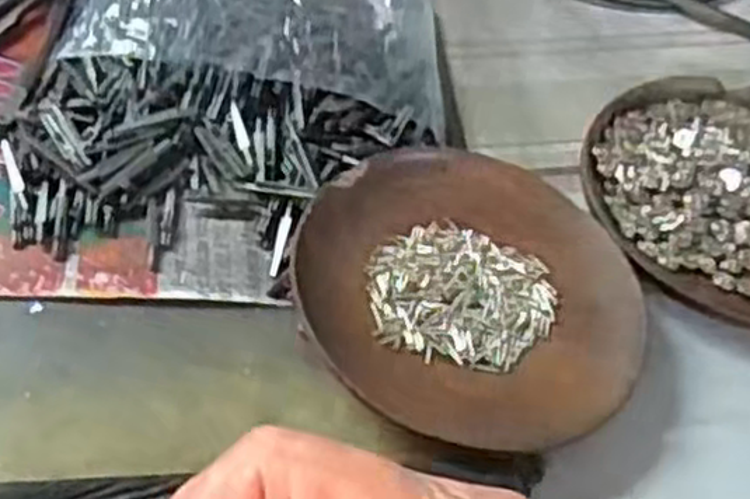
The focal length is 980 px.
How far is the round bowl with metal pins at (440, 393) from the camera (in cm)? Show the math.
Endpoints: (294, 300), (644, 300)
Real size ≈ 11.8 cm
Apparent size = 644 - 294 = 350 px
Distance = focal length · real size / apparent size = 980 · 11.8 / 350 = 33.0 cm
